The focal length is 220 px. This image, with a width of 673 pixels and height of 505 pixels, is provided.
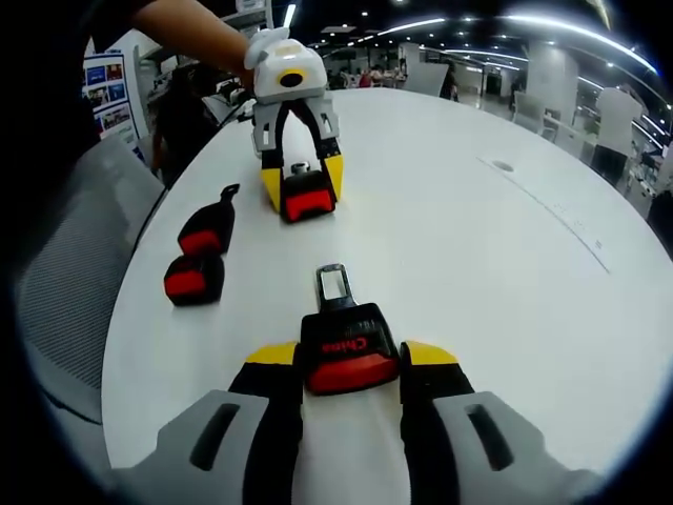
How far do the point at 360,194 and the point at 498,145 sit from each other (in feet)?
1.472

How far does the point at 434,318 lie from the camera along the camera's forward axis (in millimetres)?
139

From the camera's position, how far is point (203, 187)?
1.084 ft

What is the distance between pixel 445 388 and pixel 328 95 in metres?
0.284

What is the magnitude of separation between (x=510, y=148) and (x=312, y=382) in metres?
0.633

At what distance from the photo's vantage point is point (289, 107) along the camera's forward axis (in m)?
0.226

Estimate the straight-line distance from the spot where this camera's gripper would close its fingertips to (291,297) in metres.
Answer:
0.061

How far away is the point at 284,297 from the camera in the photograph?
161mm

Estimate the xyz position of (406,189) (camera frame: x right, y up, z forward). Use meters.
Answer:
(0.077, 0.071, 0.258)

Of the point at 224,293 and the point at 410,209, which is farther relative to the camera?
the point at 410,209

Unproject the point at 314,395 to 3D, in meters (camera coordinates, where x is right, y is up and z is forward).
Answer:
(-0.017, -0.085, 0.108)

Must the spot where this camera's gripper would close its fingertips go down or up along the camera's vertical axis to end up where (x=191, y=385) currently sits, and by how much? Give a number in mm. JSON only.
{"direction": "down", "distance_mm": 35}

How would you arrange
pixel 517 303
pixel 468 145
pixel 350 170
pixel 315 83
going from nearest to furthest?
pixel 517 303
pixel 315 83
pixel 350 170
pixel 468 145

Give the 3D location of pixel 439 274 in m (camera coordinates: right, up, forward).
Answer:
(0.076, -0.021, 0.165)

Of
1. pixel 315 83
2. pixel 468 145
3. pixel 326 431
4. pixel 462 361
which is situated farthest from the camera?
pixel 468 145

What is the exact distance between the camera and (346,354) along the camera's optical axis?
10.0 centimetres

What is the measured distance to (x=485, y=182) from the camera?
272 millimetres

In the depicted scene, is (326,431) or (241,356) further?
(241,356)

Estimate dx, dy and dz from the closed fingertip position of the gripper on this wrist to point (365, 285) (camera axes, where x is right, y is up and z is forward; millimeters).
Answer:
(13, 34, 39)

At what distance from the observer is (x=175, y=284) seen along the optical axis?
0.141 meters

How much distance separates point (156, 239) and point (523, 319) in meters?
0.429

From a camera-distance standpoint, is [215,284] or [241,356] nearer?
[241,356]

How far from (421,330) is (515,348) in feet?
0.251

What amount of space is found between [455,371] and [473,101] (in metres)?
5.980

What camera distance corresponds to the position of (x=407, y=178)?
281mm

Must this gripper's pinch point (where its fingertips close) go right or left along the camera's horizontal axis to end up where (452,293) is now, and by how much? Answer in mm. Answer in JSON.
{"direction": "right", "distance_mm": 79}

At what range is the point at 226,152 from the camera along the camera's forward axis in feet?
1.573
